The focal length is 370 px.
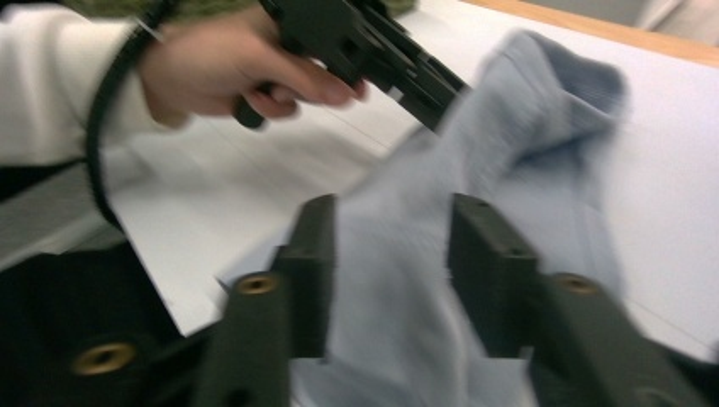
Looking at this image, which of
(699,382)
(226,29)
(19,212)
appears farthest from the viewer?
(19,212)

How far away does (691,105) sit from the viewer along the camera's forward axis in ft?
1.045

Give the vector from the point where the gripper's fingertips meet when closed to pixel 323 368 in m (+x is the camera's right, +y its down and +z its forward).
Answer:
(-0.026, 0.074, 0.066)

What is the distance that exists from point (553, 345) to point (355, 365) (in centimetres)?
13.0

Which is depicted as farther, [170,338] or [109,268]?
[109,268]

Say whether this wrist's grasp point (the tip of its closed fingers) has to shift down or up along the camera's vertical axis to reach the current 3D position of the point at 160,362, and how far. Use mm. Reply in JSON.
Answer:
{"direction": "down", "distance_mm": 19}

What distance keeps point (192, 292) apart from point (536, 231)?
0.728 ft

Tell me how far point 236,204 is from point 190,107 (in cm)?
7.7

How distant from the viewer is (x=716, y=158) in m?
0.274

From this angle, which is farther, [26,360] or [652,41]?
[652,41]

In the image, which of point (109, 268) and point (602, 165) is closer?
point (602, 165)

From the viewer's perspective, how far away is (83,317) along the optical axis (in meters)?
0.310

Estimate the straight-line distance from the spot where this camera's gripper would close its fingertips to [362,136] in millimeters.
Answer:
226

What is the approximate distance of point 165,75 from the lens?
226mm

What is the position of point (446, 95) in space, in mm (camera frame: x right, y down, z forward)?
(49, -60, 205)

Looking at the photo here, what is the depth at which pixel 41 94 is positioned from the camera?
0.762ft

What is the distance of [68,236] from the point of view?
1.143m

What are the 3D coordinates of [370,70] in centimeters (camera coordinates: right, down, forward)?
(0.6, -7.0, 19.6)

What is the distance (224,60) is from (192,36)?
0.025m

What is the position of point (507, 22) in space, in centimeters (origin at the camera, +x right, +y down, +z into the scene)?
(18.8, -22.6, 46.1)

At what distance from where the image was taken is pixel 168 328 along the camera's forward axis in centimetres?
31.3

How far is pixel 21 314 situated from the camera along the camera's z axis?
0.301 metres

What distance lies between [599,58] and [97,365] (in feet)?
1.554

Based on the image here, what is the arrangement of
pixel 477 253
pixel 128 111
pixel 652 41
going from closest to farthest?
pixel 477 253 < pixel 128 111 < pixel 652 41

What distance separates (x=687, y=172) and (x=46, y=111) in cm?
44.6

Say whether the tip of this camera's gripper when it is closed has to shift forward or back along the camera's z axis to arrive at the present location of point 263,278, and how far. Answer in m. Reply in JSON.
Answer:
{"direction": "back", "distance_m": 0.043}

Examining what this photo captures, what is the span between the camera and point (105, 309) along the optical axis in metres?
0.318
